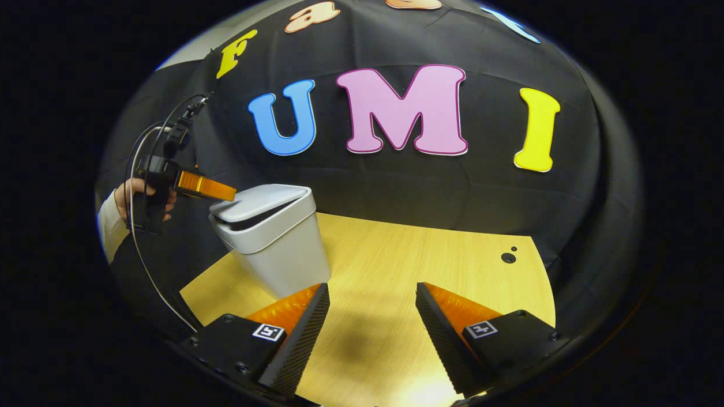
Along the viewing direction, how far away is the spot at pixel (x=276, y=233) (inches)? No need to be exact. 12 in
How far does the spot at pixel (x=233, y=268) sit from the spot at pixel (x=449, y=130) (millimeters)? 888 mm
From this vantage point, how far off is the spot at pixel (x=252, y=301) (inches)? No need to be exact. 16 in
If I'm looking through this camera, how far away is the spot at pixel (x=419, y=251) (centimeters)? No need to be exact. 56 cm
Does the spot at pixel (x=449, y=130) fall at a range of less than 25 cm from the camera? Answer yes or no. no
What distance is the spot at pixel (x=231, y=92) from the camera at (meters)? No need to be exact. 0.51 m
